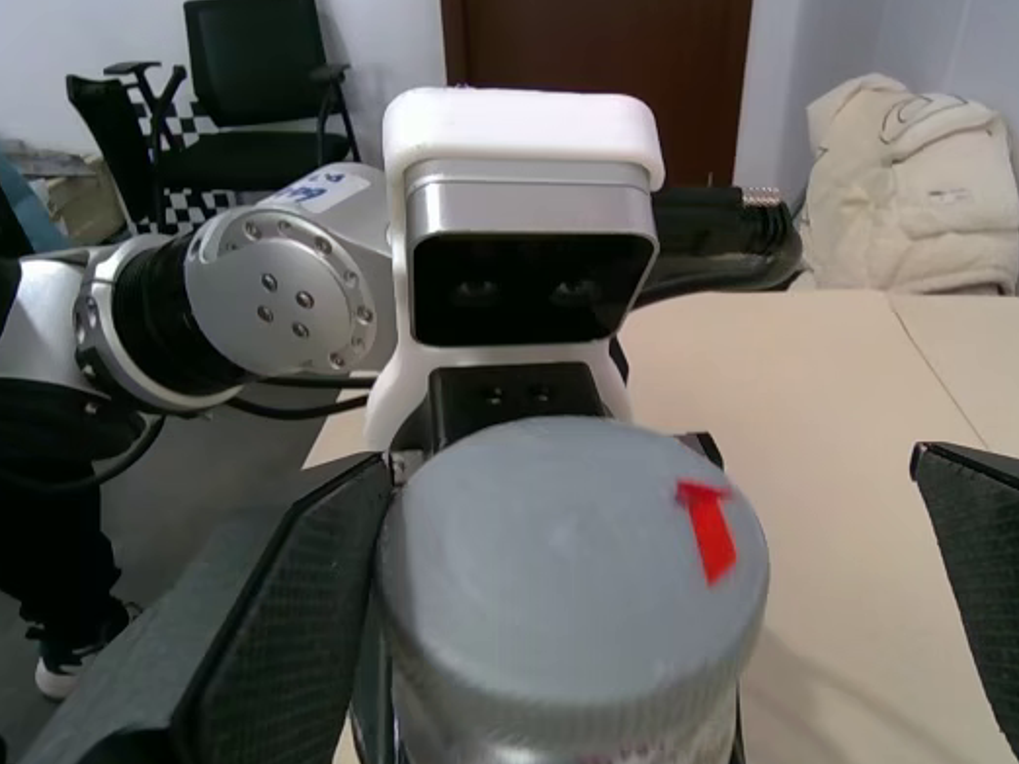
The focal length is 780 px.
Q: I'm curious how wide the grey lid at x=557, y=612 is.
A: 0.043m
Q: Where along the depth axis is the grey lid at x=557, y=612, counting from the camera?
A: 0.080m
